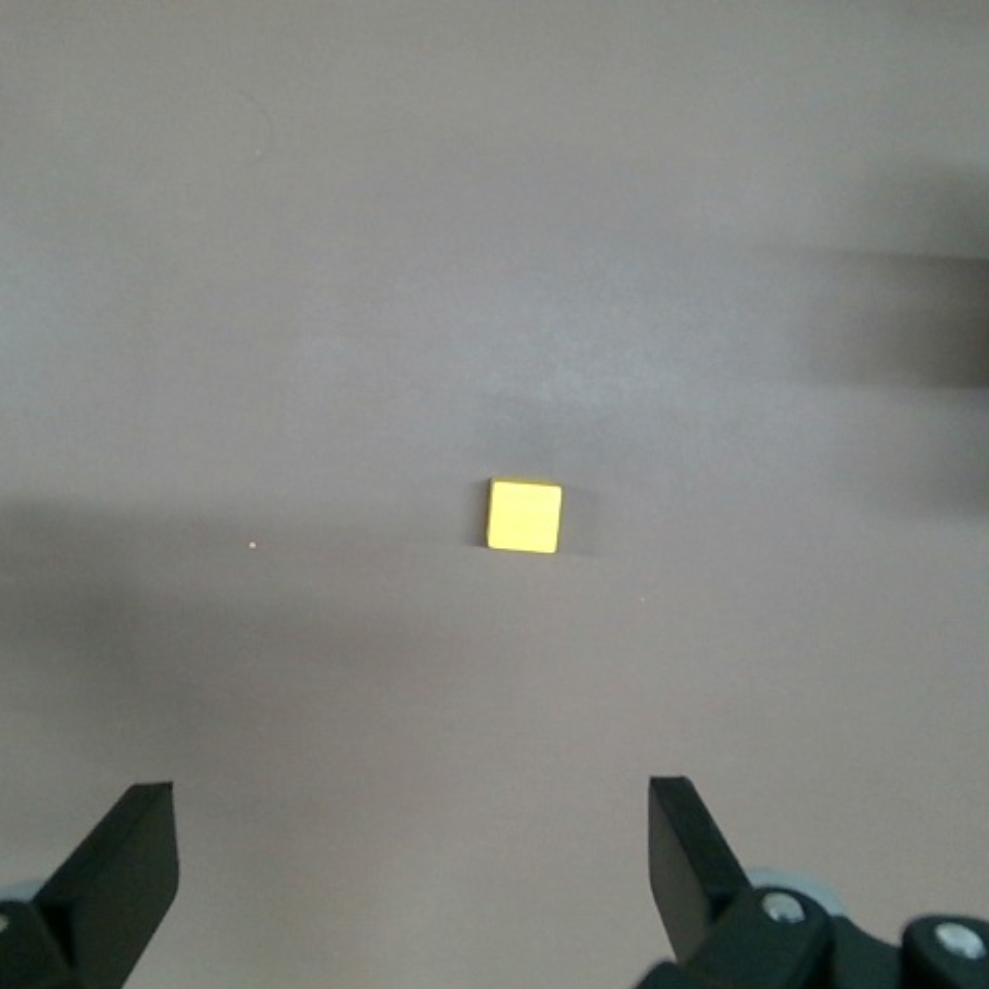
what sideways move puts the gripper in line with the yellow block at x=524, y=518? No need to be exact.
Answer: Right 6 centimetres.
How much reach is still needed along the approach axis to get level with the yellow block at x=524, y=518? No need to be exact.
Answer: 42 centimetres.
